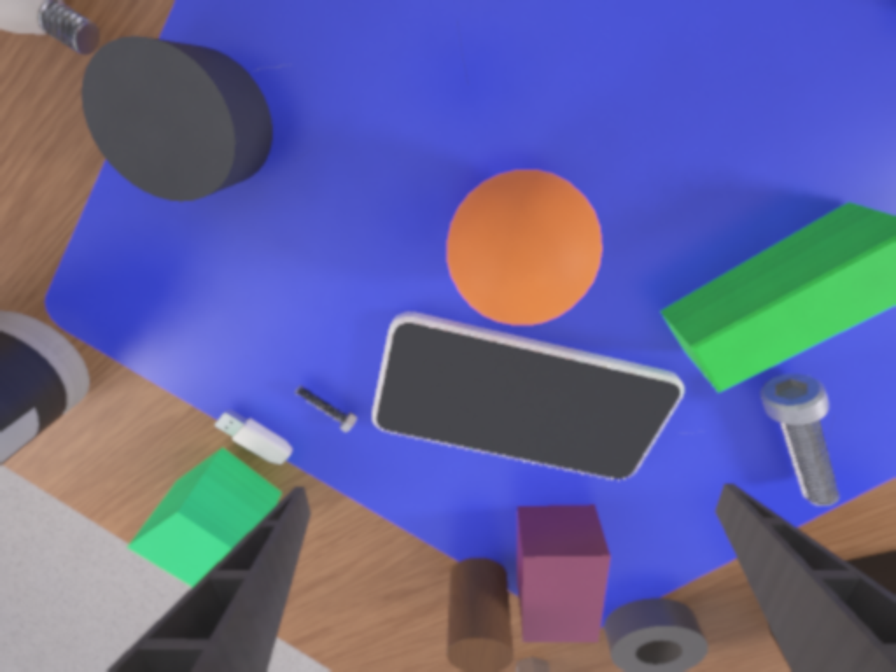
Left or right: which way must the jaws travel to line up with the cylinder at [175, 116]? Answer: Left
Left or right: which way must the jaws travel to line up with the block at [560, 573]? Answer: Right
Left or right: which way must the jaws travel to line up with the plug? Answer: Left
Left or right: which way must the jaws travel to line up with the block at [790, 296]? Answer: Right
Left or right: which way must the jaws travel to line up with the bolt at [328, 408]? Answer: Left
